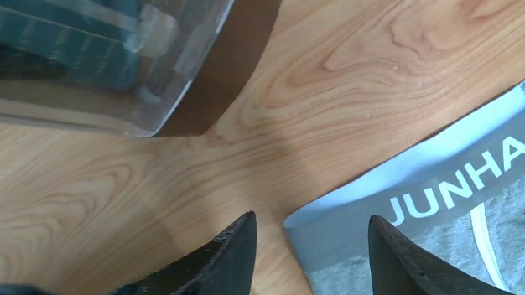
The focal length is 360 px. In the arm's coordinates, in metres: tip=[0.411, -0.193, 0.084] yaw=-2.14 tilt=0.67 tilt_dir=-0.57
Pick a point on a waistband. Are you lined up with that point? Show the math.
Waistband: pixel (491, 147)
Going straight down, the gripper lands at: (312, 184)
Gap right in the picture ≈ 0.104 m
Gap up in the picture ≈ 0.024 m
Picture right, in the arm's axes = (cos(yaw), sin(yaw)) = (cos(-2.14), sin(-2.14)) = (-0.539, -0.842)
Picture up, in the arm's axes = (-sin(yaw), cos(yaw)) = (0.842, -0.539)
Move = gap right × picture right + gap up × picture up = 0.104 × (-0.539, -0.842) + 0.024 × (0.842, -0.539) = (-0.036, -0.101) m
Goal = tip + move = (0.411, -0.193) + (-0.036, -0.101) = (0.375, -0.294) m
Distance to move = √((-0.036)² + (-0.101)²) = 0.107 m
Lined up (within 0.02 m)? 0.107 ≥ 0.02, so no
